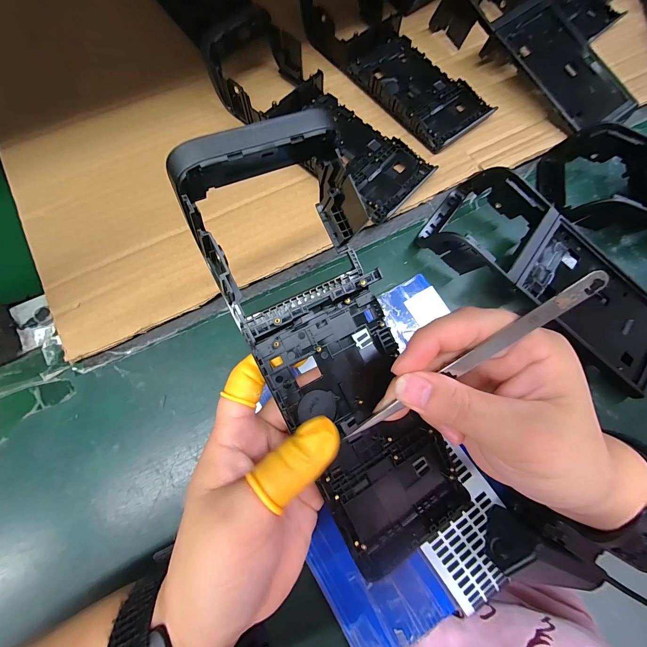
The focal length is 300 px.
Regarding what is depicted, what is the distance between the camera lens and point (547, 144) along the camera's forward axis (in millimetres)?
279

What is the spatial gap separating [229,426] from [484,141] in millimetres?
332

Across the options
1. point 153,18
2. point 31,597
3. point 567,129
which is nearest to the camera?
point 31,597

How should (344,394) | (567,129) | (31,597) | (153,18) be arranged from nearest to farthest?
1. (344,394)
2. (31,597)
3. (567,129)
4. (153,18)

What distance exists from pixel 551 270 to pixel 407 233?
11.5cm

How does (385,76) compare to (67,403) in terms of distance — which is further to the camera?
(385,76)

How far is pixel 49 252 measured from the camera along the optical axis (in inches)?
9.72

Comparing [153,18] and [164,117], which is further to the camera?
[153,18]

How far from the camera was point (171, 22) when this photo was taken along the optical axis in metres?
0.322

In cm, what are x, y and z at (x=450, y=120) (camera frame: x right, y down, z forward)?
(12.2, -19.5, 28.7)

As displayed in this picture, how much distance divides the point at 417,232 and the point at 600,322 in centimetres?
16.2

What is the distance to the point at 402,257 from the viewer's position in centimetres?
26.1

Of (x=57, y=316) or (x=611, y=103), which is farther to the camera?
(x=611, y=103)

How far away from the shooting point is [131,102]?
300 mm

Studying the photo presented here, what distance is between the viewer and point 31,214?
0.255m

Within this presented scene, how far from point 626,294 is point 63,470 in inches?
17.96

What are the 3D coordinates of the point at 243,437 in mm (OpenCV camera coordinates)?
(-38, 54, 142)

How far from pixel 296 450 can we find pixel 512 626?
8.62 inches

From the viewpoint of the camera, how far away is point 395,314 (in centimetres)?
24.2

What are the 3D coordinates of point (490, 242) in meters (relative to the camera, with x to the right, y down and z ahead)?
(0.153, -0.075, 0.274)

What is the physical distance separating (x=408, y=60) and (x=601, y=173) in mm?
223

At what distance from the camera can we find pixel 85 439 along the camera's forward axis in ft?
0.721

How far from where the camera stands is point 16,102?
0.283m
